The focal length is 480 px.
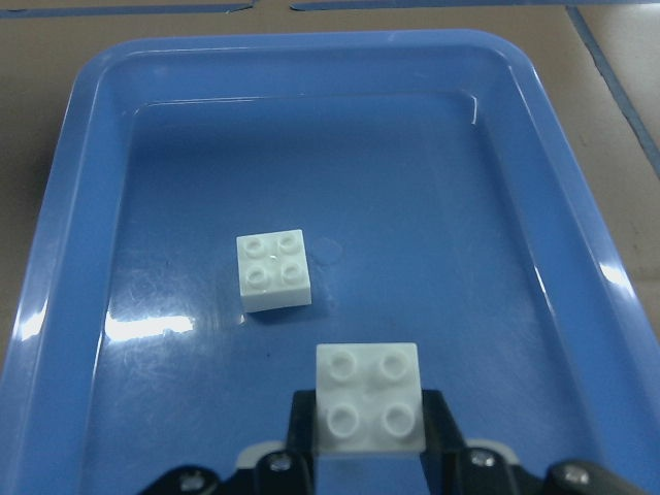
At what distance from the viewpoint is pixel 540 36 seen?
0.34 meters

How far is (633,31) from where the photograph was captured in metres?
0.35

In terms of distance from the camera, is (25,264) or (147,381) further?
(25,264)

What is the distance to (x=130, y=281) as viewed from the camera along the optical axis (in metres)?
0.24

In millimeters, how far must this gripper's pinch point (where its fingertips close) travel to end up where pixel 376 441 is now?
21

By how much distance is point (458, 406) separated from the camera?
0.21 meters

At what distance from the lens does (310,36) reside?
0.29 metres

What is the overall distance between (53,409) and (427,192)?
8.14 inches

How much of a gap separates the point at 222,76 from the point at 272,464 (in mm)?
244

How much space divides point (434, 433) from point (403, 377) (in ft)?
0.07

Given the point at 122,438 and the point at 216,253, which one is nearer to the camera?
the point at 122,438

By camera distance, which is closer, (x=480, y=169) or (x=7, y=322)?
(x=7, y=322)

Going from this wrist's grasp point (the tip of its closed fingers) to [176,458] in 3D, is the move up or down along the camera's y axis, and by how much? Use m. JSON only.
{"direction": "down", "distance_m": 0.029}

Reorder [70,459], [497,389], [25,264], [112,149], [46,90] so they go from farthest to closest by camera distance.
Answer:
[46,90], [112,149], [25,264], [497,389], [70,459]

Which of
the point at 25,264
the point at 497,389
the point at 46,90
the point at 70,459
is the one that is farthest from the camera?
the point at 46,90

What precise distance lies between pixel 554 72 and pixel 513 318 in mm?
191

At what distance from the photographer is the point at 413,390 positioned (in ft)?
0.48

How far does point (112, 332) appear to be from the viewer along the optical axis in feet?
0.73

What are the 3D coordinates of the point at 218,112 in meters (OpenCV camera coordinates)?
(-0.071, -0.083, 0.297)

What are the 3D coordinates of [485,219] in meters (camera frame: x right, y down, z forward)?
(0.083, -0.016, 0.262)

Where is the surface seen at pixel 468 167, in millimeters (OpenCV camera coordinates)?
(80, -47, 280)

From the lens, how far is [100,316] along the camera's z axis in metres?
0.23

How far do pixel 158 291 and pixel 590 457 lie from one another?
0.681 ft

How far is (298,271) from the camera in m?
0.22

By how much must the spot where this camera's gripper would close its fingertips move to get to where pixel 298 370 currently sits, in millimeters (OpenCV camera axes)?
(-27, -2, 56)

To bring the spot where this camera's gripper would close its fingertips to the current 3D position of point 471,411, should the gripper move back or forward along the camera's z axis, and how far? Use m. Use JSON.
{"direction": "forward", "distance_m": 0.050}

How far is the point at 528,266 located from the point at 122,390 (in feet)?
0.67
